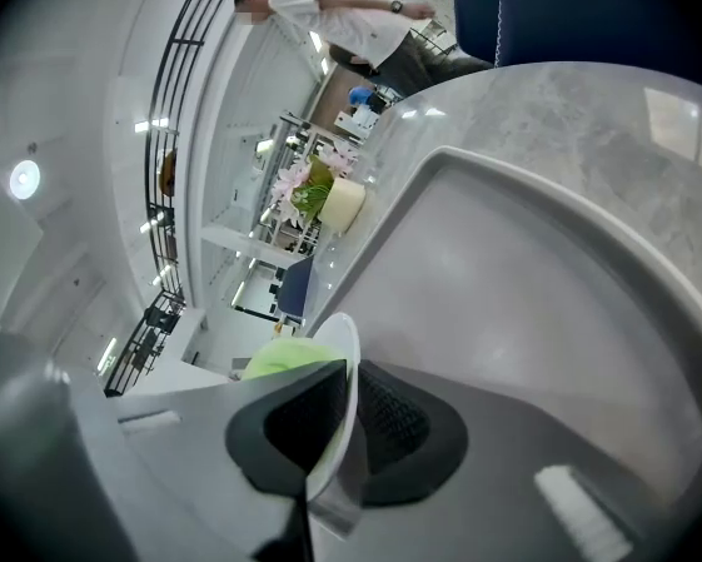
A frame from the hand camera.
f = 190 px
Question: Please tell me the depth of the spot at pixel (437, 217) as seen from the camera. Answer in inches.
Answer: 5.8 inches

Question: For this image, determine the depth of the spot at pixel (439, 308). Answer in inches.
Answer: 4.8 inches

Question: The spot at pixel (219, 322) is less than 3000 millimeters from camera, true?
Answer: no

